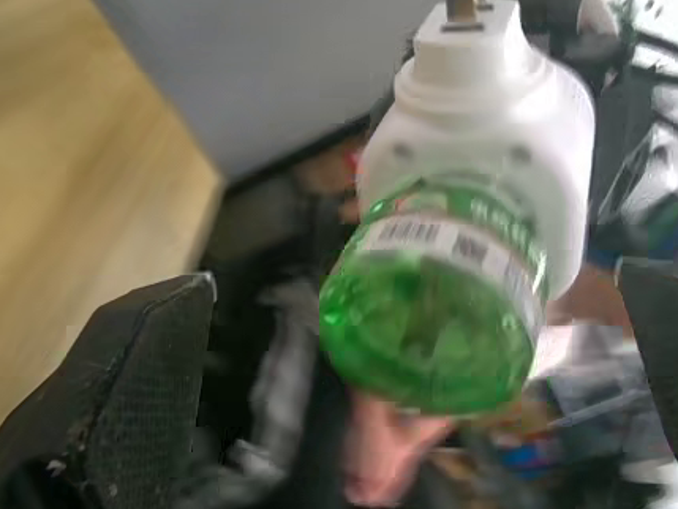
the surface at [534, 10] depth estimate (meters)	0.19
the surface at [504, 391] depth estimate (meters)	0.11
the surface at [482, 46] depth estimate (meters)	0.12
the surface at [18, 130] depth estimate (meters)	0.37
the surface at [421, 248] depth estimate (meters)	0.10
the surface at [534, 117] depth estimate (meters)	0.12
